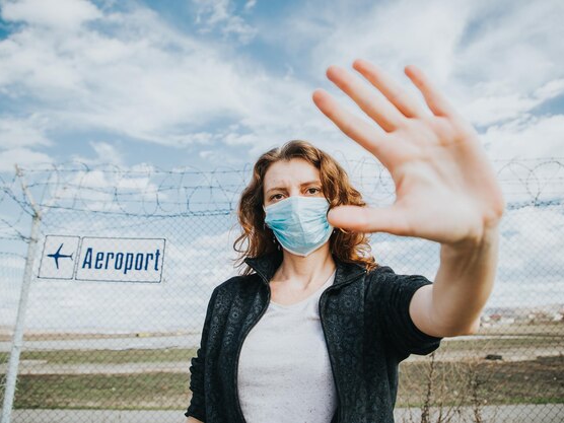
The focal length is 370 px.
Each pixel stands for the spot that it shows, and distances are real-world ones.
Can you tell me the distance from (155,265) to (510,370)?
9.53m

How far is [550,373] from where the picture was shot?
8.70m

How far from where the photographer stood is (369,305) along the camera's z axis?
1398 mm

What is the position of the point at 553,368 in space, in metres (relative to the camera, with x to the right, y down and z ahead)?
(6.88, 3.98, 9.40)

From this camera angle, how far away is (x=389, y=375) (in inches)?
54.0

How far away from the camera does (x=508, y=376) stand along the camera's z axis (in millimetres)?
8531

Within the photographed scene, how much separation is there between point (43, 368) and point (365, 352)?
563 inches

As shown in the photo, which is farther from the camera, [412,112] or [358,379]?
[358,379]

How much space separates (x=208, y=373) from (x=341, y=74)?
1329mm

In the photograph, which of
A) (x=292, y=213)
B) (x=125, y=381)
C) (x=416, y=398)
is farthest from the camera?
(x=125, y=381)

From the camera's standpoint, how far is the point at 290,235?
177 centimetres

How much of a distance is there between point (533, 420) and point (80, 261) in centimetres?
625

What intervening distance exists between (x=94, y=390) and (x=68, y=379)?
221 cm

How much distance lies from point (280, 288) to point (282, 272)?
148 millimetres

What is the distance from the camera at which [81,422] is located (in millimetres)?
5511

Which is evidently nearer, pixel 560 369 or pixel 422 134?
pixel 422 134

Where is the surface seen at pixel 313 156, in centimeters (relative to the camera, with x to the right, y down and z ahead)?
(16, -27, 183)

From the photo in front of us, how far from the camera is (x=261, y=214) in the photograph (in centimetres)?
211

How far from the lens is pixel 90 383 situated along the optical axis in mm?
8958

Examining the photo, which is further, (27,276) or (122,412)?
(122,412)

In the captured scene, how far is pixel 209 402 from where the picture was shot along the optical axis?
5.09ft

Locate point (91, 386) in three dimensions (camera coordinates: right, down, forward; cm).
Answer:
(-434, 401, 854)

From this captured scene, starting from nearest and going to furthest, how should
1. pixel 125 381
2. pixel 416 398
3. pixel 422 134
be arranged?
pixel 422 134, pixel 416 398, pixel 125 381
